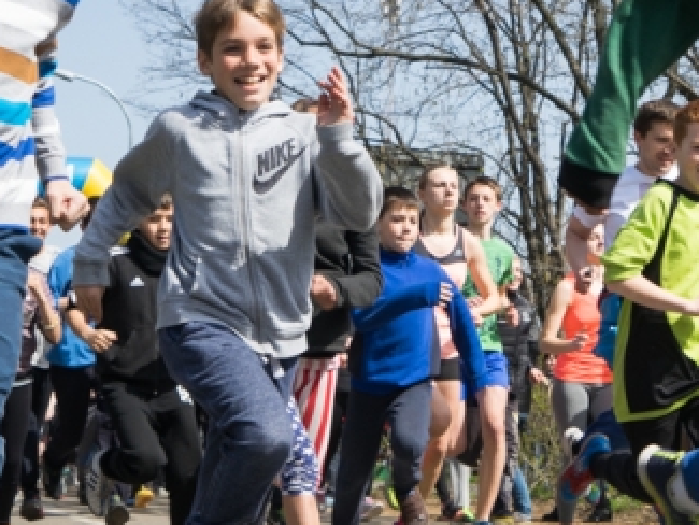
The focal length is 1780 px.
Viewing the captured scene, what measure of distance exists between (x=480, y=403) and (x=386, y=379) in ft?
9.89

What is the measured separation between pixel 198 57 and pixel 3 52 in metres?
1.77

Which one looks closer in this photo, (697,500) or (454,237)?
(697,500)

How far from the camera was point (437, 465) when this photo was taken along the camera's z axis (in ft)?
37.1

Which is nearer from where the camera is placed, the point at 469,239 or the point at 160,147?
the point at 160,147

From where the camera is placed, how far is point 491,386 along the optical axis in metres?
11.3

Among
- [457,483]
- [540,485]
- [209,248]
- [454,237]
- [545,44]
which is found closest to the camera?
[209,248]

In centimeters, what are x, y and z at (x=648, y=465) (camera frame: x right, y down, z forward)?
(89, 60, 528)

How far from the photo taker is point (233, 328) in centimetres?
552

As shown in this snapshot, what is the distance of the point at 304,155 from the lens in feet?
18.9

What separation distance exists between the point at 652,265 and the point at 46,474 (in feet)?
29.9

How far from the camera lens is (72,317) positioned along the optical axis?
10581mm

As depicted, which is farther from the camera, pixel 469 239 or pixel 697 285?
pixel 469 239

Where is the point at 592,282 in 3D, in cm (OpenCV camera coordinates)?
(157, 13, 1148)

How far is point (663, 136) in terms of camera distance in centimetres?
822

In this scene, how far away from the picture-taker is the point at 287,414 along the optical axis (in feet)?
17.9

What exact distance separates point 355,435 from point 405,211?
1.43m

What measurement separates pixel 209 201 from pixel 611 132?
5.22 feet

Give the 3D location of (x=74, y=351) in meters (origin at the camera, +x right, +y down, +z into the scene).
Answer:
(-1.88, 0.61, 12.21)

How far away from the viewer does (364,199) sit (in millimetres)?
5635

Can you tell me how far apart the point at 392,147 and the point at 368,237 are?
2424 centimetres

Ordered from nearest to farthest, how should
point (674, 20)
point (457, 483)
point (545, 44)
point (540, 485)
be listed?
point (674, 20), point (457, 483), point (540, 485), point (545, 44)

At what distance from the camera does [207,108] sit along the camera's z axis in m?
5.68
